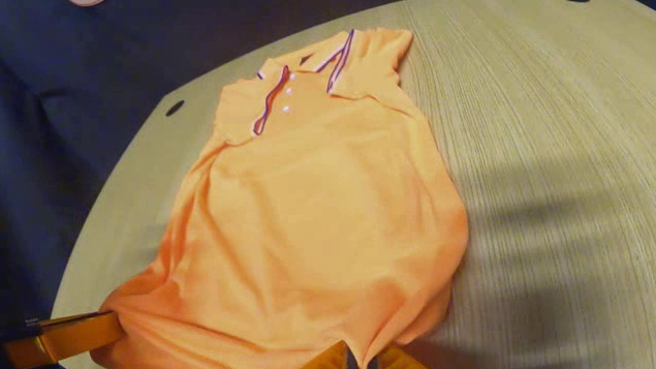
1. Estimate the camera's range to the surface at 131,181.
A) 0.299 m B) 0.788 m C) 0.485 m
C) 0.485 m
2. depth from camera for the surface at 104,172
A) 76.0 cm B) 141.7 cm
A) 76.0 cm
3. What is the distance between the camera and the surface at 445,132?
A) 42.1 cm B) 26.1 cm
B) 26.1 cm
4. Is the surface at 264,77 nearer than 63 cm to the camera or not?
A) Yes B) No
A) Yes
